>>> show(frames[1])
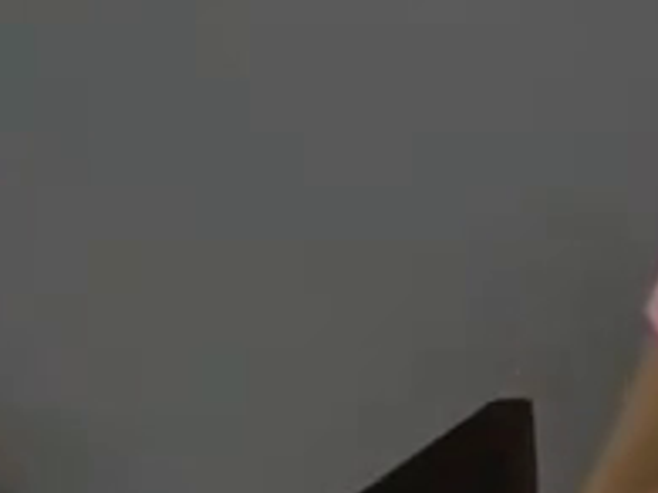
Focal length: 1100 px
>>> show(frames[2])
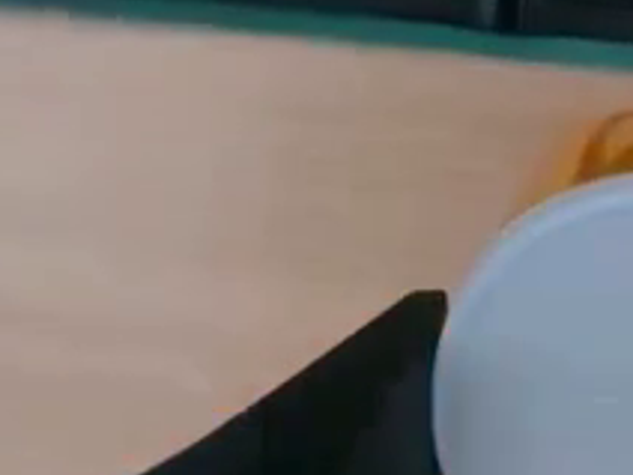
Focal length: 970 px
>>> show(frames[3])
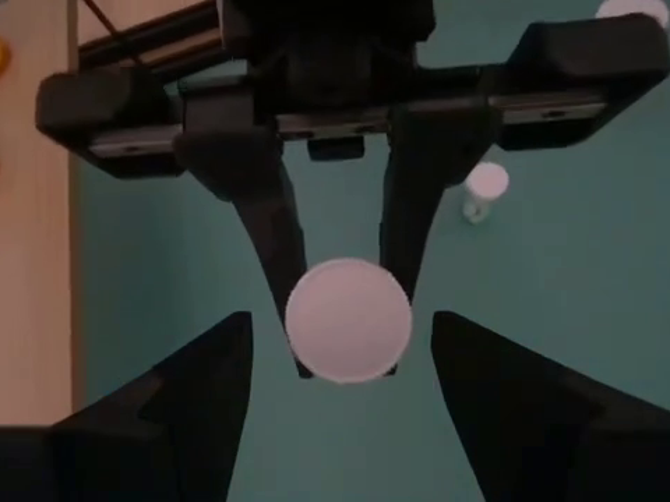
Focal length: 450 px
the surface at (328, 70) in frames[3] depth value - 13.0 cm
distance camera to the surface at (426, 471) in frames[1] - 9.0 cm
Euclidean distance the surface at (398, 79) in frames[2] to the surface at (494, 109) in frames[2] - 1.7 cm
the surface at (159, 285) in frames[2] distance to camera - 18.1 cm
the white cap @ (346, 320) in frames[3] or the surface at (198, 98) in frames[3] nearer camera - the white cap @ (346, 320) in frames[3]
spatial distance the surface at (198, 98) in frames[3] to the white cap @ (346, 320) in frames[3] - 8.5 cm
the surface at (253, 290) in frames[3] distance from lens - 38.7 cm
